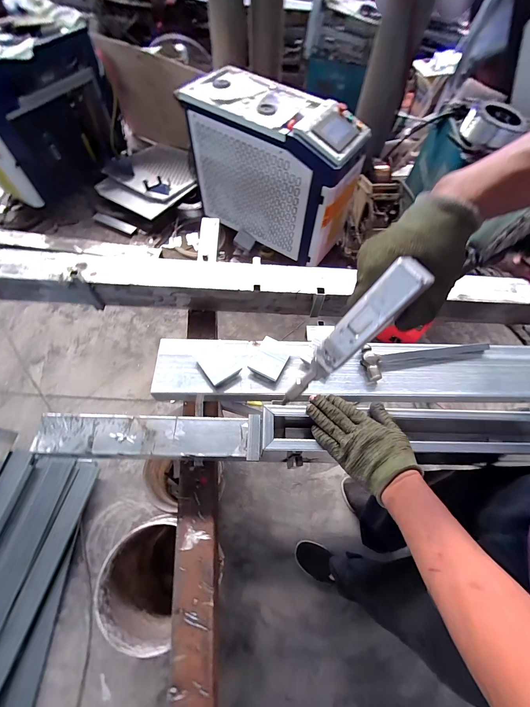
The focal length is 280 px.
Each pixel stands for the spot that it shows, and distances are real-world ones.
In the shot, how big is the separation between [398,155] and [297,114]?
120.7 cm

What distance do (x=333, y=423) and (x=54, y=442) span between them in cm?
54.2

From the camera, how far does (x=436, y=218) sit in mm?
264

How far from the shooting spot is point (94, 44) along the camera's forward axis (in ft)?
5.014

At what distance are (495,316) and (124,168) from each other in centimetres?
226.6

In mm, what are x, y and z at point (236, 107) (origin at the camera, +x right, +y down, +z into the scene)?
(-123, -1078, 1267)

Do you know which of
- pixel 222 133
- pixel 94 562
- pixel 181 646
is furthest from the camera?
pixel 222 133

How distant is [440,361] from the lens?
0.728 m

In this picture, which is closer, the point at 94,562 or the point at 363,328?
the point at 363,328

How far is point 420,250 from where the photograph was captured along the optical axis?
0.268m

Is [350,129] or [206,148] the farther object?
[206,148]

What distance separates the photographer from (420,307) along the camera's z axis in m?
0.292

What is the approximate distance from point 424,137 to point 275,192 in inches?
55.96

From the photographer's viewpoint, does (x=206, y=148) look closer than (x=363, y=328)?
No

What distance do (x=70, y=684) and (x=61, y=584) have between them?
0.287 metres

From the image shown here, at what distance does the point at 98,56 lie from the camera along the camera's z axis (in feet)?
5.229

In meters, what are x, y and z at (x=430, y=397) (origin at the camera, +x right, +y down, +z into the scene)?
(0.405, 0.108, 0.680)

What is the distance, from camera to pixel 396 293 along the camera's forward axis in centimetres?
25.2

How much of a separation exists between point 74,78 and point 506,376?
2.429 metres

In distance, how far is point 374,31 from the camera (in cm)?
160.9

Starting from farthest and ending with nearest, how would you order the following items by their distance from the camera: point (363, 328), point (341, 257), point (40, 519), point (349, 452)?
point (341, 257), point (40, 519), point (349, 452), point (363, 328)

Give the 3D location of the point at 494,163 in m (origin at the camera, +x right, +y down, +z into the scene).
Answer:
(0.216, -0.179, 0.267)

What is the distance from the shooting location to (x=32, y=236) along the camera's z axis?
5.386ft
